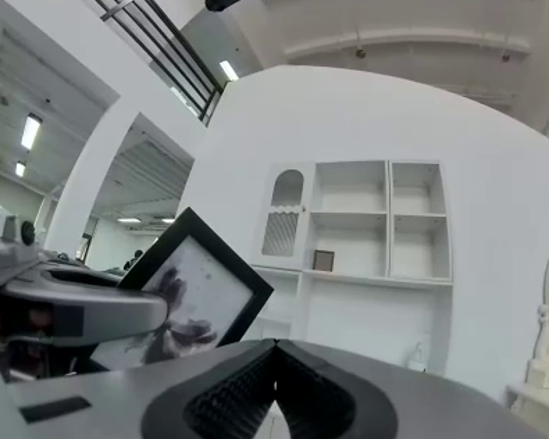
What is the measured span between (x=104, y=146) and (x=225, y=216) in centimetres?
109.9

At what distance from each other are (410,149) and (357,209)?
59.1cm

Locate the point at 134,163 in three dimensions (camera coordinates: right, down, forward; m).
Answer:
(-1.929, -0.811, 2.590)

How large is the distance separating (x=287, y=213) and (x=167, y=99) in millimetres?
1760

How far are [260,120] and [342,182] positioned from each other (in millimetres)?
1126

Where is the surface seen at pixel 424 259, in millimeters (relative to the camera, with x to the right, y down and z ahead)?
(820, 201, 984)

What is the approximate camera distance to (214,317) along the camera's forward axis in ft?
0.529

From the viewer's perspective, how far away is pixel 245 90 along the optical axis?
2.334 metres

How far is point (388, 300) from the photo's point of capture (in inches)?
39.02

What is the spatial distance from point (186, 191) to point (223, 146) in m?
0.568

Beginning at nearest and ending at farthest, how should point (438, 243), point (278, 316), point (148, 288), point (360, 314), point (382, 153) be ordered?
point (148, 288)
point (438, 243)
point (360, 314)
point (278, 316)
point (382, 153)

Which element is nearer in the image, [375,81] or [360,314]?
[360,314]

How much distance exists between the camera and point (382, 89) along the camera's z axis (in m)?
1.572

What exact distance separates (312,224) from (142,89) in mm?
1874

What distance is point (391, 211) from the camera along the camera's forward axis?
924mm

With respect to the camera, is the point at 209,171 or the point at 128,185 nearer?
the point at 209,171

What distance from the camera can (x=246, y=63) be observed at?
11.677 ft

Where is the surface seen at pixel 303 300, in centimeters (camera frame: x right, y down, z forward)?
(14.9, 41.4, 101.4)

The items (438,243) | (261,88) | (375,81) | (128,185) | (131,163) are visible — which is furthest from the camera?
(128,185)

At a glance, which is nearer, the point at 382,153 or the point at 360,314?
the point at 360,314

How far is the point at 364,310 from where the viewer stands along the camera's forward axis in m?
1.020

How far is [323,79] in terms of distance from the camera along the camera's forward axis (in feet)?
6.200

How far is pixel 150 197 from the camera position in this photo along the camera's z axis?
3.667 metres
